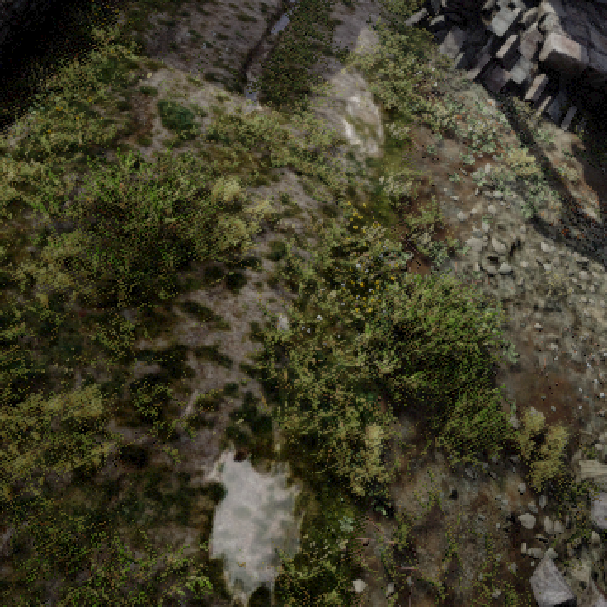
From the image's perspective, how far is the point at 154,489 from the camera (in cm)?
513

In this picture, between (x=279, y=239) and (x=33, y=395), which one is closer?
(x=33, y=395)

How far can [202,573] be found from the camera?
15.9 ft

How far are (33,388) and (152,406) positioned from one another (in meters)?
1.01

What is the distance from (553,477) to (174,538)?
417 cm

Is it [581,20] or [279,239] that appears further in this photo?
[581,20]

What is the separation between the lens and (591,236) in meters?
8.36

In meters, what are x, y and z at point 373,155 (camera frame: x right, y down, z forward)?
(1.08, -2.26, 7.71)

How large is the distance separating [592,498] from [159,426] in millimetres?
4975

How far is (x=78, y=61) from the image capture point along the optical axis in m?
6.90

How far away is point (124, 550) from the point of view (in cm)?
452

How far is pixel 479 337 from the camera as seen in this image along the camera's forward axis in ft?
21.1

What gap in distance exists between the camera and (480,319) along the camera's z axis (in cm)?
692

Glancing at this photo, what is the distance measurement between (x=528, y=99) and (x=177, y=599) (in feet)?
31.1

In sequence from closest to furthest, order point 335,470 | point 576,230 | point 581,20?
point 335,470 < point 576,230 < point 581,20

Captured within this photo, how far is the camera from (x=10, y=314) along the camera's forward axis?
538 cm

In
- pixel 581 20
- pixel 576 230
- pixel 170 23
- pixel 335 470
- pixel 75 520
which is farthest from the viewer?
pixel 581 20

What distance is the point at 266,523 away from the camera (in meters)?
5.22

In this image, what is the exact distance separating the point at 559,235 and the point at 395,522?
530 centimetres

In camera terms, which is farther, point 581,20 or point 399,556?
point 581,20

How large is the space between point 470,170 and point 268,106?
344 centimetres

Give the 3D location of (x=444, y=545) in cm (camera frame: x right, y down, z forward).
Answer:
(148, 242, 563)

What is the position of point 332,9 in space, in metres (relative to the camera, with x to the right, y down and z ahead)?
(0.52, -5.37, 8.97)
